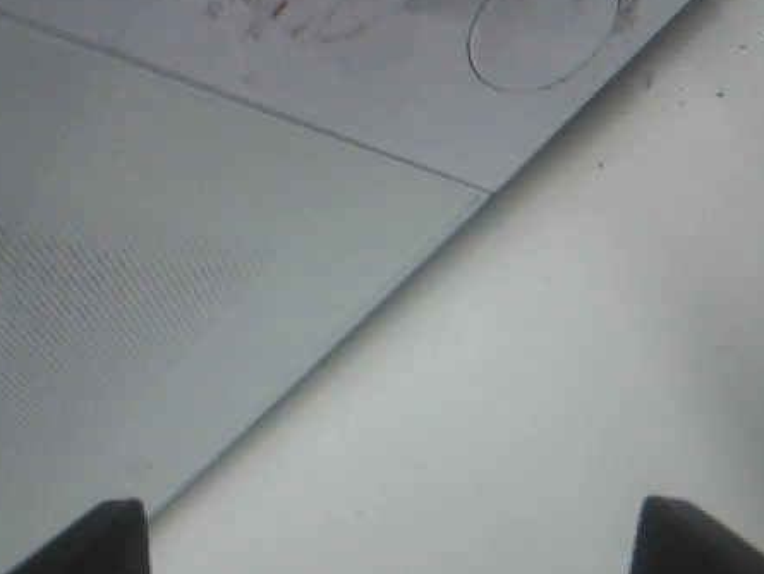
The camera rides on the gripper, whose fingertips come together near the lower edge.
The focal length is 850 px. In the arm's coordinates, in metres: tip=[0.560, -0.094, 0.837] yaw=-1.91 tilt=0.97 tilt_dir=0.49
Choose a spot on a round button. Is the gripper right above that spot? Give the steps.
Round button: pixel (545, 21)
Going straight down, the gripper lands at: (719, 556)
Gap right in the picture: about -0.008 m
Gap up in the picture: about 0.116 m
Picture right, in the arm's axes = (cos(yaw), sin(yaw)) = (cos(-1.91), sin(-1.91)) = (-0.333, -0.943)
Picture up, in the arm's axes = (-sin(yaw), cos(yaw)) = (0.943, -0.333)
Move = gap right * picture right + gap up * picture up = -0.008 * (-0.333, -0.943) + 0.116 * (0.943, -0.333) = (0.112, -0.031) m
New position = tip + move = (0.560, -0.094) + (0.112, -0.031) = (0.672, -0.125) m
Distance to move = sqrt(0.112^2 + (-0.031)^2) = 0.116 m
Lined up (within 0.02 m)? 0.116 >= 0.02, so no
